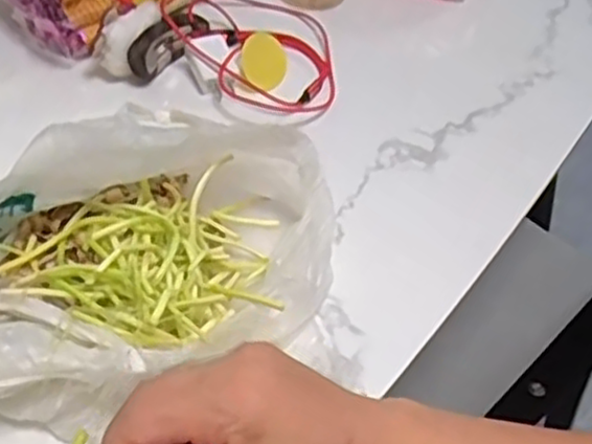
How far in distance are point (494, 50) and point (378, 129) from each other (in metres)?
0.167

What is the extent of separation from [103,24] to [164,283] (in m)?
0.307

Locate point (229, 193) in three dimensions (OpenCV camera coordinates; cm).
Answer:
(-5.1, -2.2, 57.7)

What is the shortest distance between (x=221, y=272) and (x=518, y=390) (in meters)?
0.277

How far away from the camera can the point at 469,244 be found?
2.126ft

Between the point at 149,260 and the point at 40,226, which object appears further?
the point at 40,226

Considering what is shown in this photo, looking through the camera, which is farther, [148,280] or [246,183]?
[246,183]

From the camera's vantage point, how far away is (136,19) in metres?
0.711

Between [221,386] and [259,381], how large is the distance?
0.018 metres

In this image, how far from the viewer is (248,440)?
28.1 cm

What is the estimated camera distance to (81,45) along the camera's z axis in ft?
2.384

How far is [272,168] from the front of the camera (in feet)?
1.900

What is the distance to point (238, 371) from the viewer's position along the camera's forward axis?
29.2 centimetres

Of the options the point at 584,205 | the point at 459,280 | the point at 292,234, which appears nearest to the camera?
the point at 292,234

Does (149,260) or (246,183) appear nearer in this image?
(149,260)

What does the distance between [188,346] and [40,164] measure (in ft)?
0.558

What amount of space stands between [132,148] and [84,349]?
0.138m

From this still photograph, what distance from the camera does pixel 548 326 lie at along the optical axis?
3.257 ft

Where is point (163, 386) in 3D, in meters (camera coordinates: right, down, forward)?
(-0.053, 0.066, 0.300)

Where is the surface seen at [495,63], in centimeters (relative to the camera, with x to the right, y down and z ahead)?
(22.5, -17.9, 85.1)

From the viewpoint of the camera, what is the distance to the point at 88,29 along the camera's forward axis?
0.717 metres

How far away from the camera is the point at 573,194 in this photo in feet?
5.342

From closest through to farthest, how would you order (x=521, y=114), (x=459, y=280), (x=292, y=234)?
(x=292, y=234) < (x=459, y=280) < (x=521, y=114)
